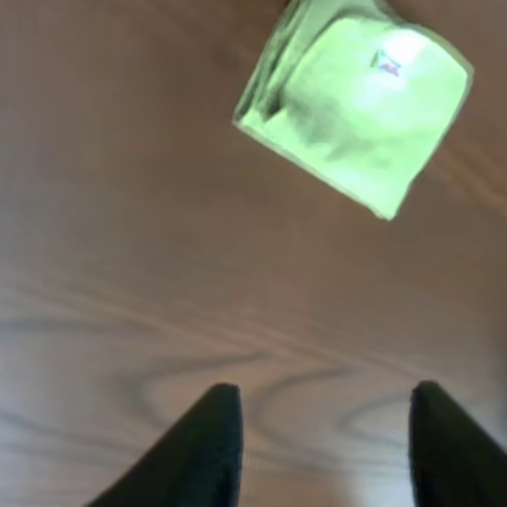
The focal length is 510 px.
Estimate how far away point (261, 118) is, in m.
0.329
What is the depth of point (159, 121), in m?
0.317
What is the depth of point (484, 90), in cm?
46.8
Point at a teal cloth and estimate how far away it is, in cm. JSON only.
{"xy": [355, 91], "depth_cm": 34.2}
